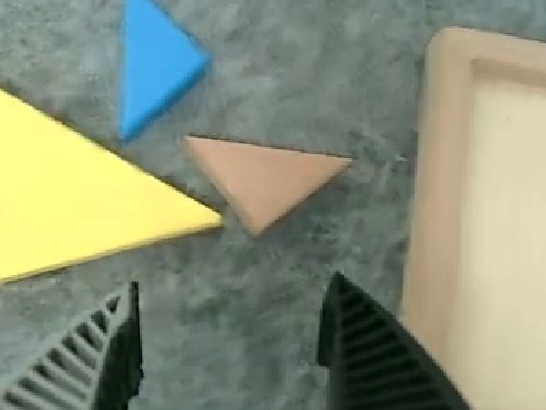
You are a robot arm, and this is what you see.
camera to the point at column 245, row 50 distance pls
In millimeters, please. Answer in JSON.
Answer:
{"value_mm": 173}
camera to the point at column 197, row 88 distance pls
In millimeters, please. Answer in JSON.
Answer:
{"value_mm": 170}
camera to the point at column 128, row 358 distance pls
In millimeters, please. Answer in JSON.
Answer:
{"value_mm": 113}
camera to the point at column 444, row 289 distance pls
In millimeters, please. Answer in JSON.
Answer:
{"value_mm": 167}
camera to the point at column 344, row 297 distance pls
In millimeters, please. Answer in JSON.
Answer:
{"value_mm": 124}
